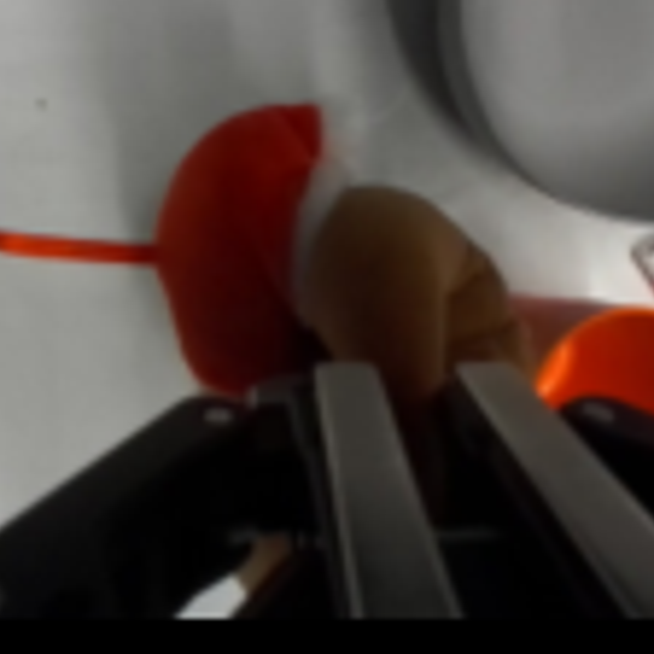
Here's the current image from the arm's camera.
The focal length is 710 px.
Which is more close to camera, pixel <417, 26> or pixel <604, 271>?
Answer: Pixel <417, 26> sits closer.
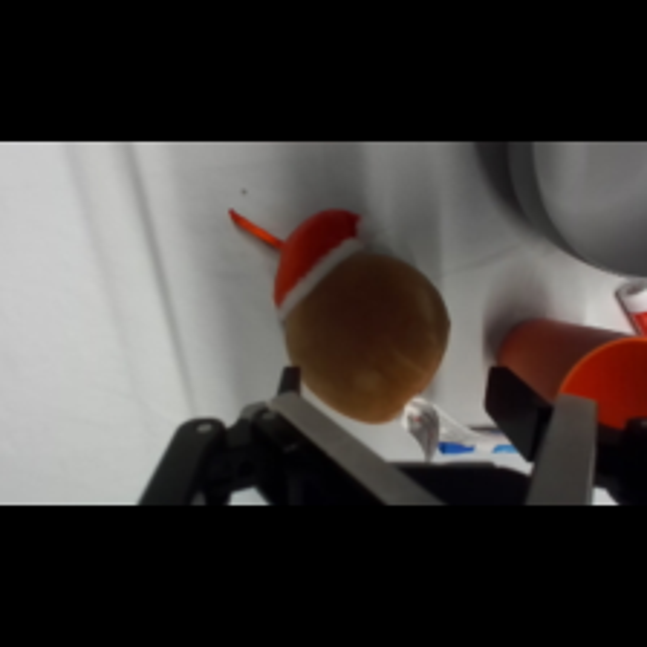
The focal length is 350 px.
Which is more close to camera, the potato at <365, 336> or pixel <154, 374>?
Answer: The potato at <365, 336> sits closer.
